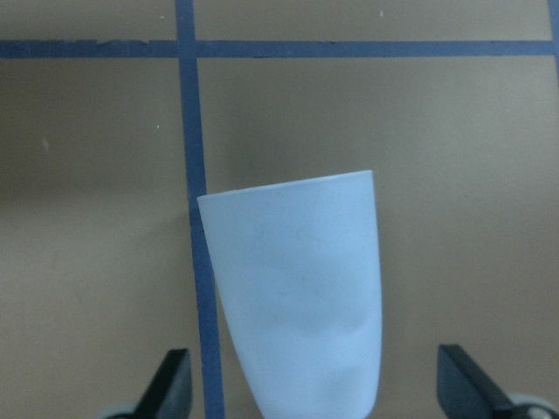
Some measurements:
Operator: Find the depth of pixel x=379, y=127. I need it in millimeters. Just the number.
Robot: 235
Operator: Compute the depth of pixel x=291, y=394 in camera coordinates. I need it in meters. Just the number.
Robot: 0.186
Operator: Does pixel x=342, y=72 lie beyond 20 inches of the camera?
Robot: No.
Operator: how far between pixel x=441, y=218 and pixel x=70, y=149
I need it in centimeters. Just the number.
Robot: 20.7
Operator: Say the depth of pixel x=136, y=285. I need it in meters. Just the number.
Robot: 0.209
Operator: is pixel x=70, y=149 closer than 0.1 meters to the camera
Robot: No.
